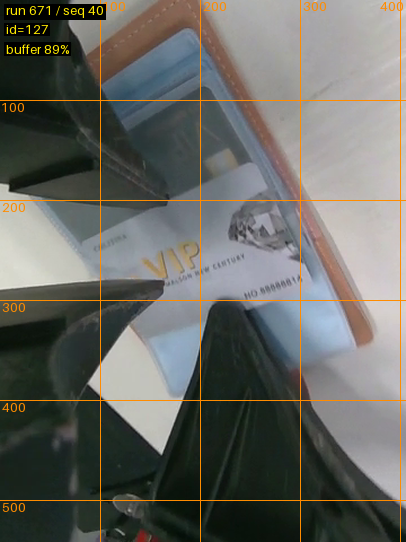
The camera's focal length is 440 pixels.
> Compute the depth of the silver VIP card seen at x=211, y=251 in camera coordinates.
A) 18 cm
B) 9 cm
A)
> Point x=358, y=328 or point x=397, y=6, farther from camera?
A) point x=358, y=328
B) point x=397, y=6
A)
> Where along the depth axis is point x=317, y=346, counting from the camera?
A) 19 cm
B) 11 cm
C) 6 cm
A)
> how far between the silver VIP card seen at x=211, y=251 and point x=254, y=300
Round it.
3 cm
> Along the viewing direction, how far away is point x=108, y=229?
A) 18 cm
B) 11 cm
A)
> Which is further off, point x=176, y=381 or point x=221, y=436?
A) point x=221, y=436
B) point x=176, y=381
B)
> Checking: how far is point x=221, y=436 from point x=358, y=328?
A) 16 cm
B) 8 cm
B)
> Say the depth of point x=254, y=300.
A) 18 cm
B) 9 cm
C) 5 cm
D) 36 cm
A)
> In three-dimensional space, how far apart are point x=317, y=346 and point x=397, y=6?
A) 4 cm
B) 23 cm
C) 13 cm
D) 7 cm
C)
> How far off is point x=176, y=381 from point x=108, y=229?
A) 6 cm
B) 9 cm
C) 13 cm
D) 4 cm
B)
